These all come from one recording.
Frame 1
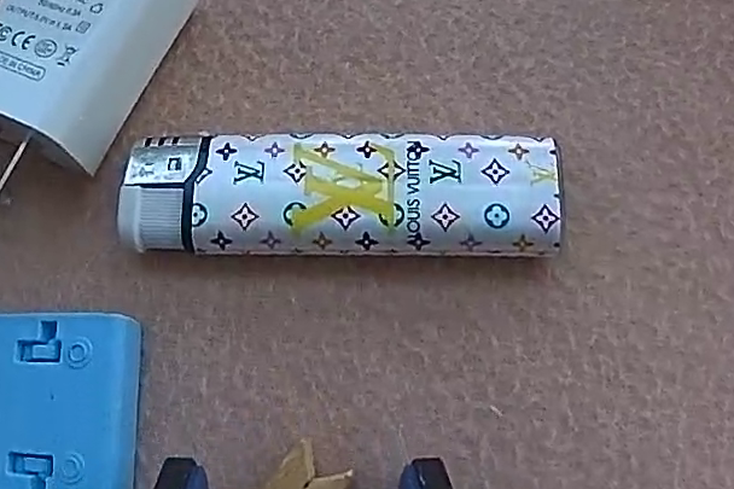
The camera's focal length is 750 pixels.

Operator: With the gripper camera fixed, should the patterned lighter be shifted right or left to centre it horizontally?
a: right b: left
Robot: a
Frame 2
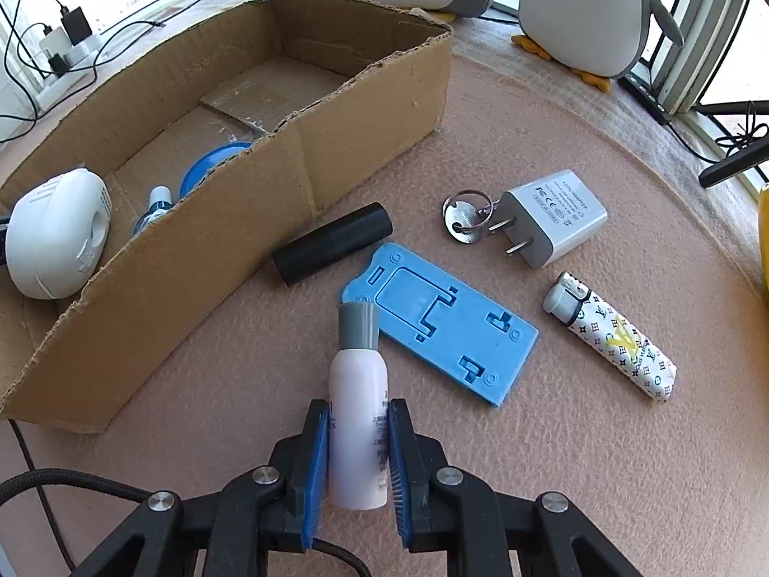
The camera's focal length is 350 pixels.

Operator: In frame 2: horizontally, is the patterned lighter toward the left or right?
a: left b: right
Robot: b
